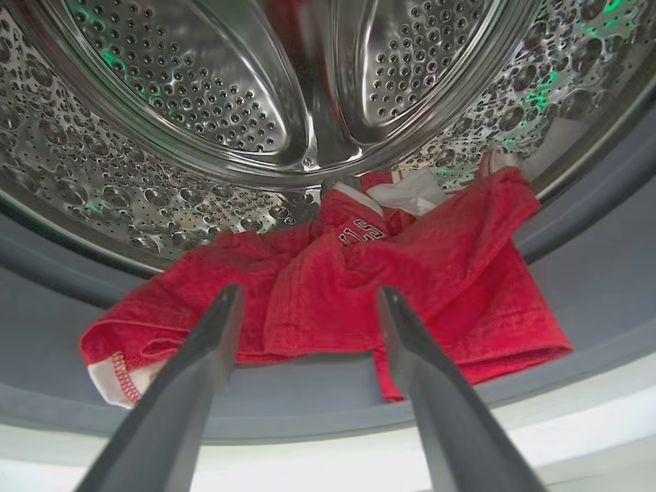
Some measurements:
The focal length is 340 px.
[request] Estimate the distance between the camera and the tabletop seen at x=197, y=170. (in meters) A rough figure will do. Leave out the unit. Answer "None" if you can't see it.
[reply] None
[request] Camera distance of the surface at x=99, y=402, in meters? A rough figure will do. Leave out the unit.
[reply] 0.11
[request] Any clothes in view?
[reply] yes
